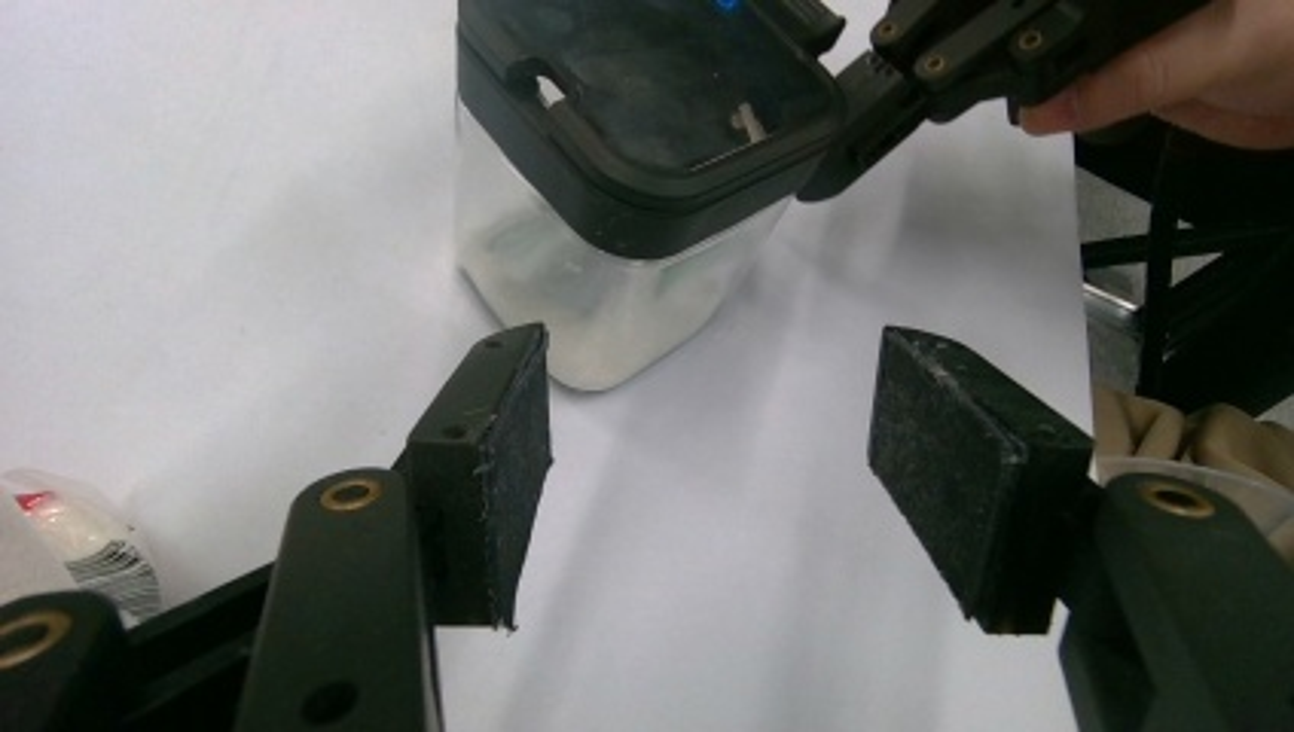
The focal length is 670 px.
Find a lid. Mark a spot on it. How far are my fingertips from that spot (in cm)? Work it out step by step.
Where the fingertips would meet: at (706, 378), depth ≈ 11.2 cm
Lid: at (654, 105), depth ≈ 13.6 cm
Forward = object depth - fingertip depth = 13.6 - 11.2 = 2.4 cm
Right of the fingertips ≈ -0.8 cm
Down from the fingertips ≈ -5.6 cm
Distance = sqrt(forward^2 + right^2 + down^2) = sqrt(2.4^2 + (-0.8)^2 + (-5.6)^2) = 6.1 cm
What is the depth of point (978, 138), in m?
0.309
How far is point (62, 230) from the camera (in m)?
0.182
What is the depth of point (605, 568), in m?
0.173
